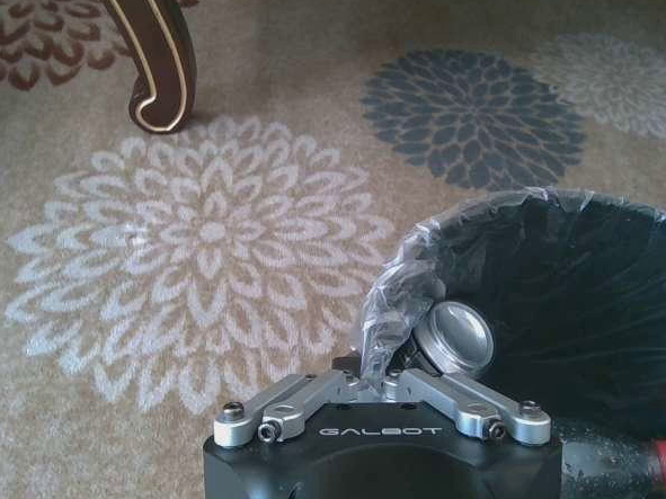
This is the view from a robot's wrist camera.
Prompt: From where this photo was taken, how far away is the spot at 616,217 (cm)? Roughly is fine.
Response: 21

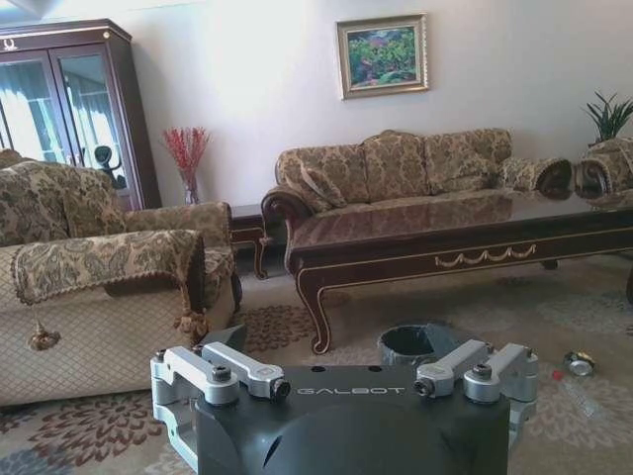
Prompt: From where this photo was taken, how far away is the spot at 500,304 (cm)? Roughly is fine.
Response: 208

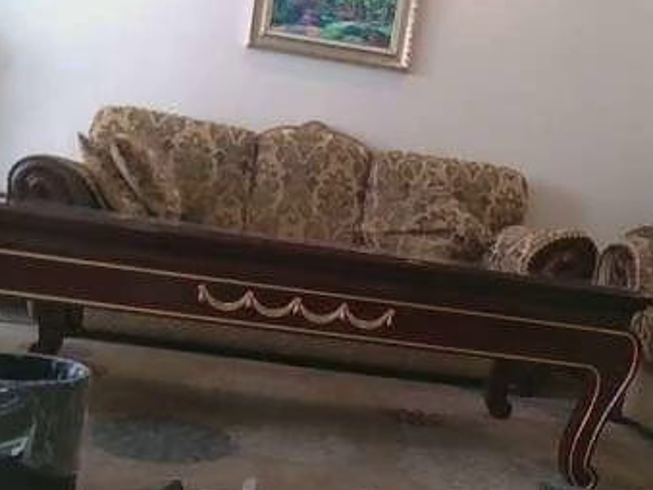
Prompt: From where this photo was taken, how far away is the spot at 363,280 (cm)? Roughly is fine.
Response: 175

